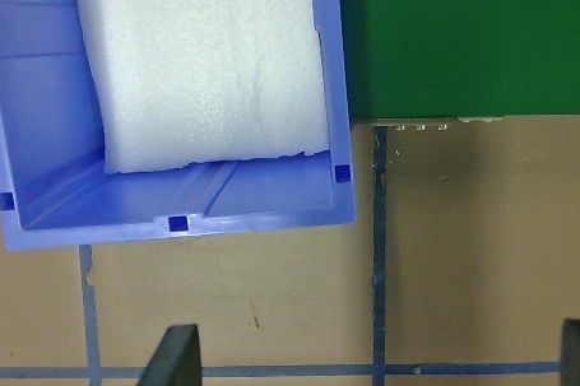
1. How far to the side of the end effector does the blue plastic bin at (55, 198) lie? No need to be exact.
left 18 cm
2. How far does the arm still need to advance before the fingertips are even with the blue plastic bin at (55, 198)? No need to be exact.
21 cm
